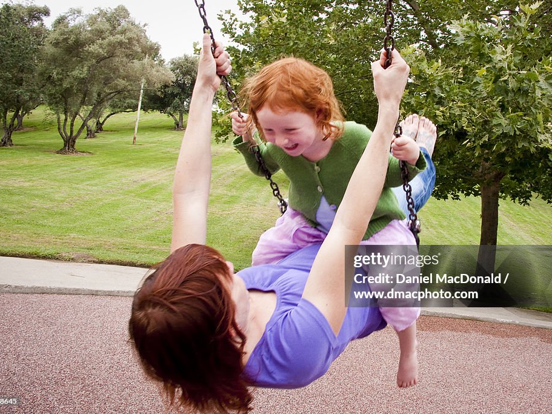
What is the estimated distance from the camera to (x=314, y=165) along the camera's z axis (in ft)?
5.65

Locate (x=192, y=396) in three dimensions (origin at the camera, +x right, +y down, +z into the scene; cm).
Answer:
(-20, 46, 128)

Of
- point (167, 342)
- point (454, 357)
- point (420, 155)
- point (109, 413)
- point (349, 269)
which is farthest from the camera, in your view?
point (454, 357)

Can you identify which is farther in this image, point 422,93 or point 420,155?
point 422,93

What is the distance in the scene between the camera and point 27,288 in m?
5.93

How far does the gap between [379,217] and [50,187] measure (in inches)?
573

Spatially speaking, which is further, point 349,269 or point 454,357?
point 454,357

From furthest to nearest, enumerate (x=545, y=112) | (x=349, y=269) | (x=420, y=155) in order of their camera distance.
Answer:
(x=545, y=112) > (x=420, y=155) > (x=349, y=269)

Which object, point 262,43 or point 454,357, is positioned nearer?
point 454,357

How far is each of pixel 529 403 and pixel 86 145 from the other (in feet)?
79.5

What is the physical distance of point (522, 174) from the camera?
643cm

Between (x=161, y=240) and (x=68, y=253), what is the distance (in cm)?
306

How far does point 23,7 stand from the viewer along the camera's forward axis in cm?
2174

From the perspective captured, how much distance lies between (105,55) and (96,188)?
716 centimetres

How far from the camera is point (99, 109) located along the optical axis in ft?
79.4

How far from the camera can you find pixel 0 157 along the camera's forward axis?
19.1 m

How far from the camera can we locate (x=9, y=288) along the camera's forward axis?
5901 mm

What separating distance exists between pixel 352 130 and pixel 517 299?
7.60 m

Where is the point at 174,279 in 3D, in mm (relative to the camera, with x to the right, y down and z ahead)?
(-226, 161, 1183)

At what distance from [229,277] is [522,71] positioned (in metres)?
4.24

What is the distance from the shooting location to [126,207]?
532 inches

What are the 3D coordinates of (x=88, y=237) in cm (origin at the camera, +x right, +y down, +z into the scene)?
(-354, 58, 1010)

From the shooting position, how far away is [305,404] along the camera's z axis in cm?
426
